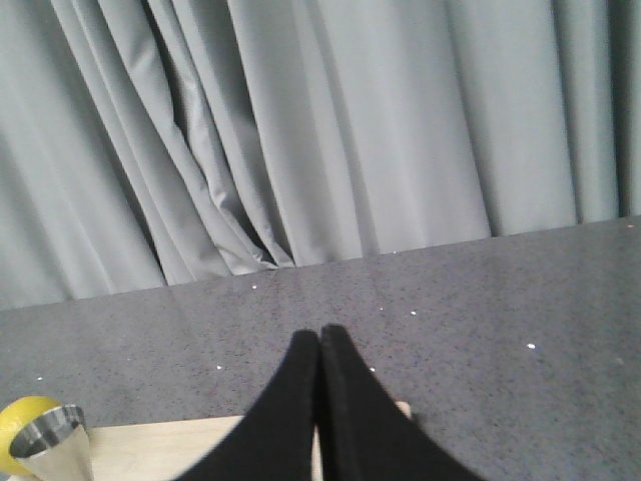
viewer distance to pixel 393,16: 0.599 m
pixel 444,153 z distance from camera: 0.658 m
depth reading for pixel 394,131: 0.667 m
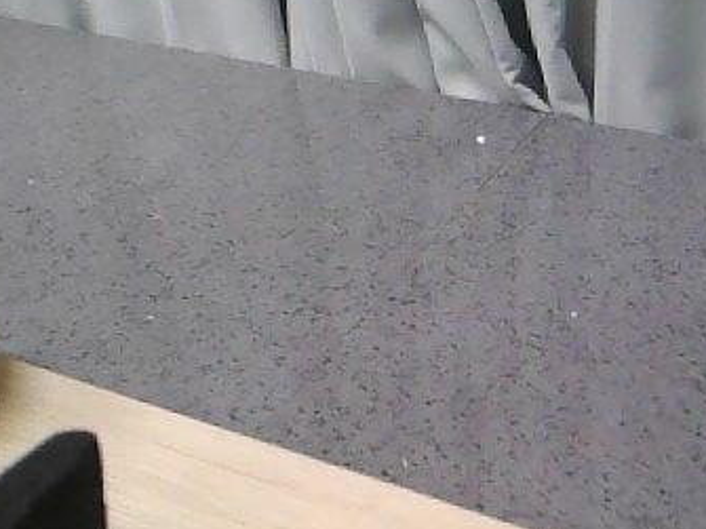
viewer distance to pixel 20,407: 0.436 m
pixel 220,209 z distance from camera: 0.587 m
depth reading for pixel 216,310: 0.509 m
